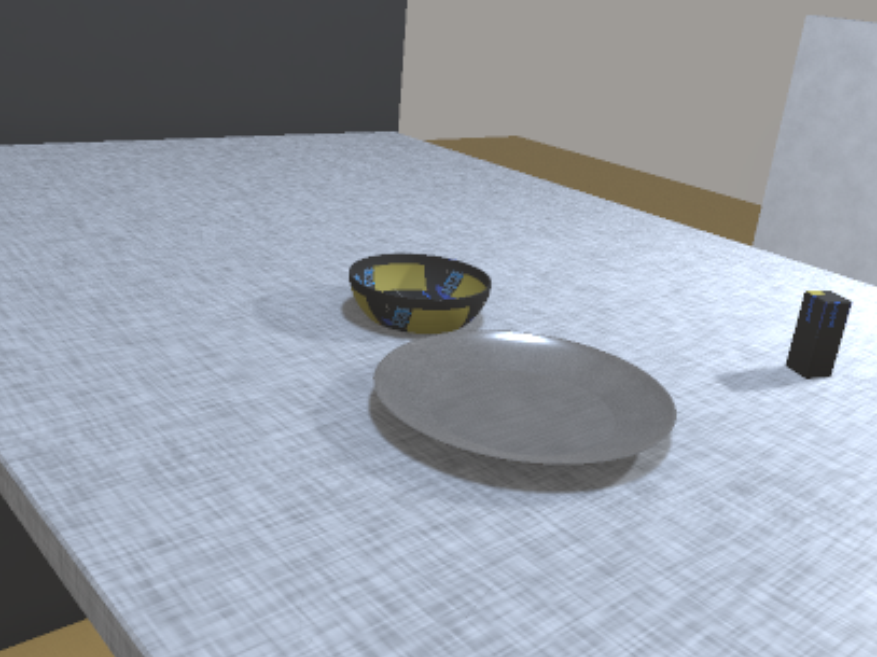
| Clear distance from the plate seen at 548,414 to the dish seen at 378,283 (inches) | 1 inch |
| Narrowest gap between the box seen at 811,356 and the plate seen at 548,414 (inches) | 6 inches |
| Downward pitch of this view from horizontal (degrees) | 21° |
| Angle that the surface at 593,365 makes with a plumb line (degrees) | 65° |
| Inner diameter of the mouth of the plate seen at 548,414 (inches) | 8 inches |
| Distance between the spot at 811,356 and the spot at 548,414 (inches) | 10 inches |
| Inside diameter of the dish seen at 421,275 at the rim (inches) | 5 inches |
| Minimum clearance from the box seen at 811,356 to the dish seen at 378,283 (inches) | 10 inches |
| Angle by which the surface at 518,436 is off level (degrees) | 0° |
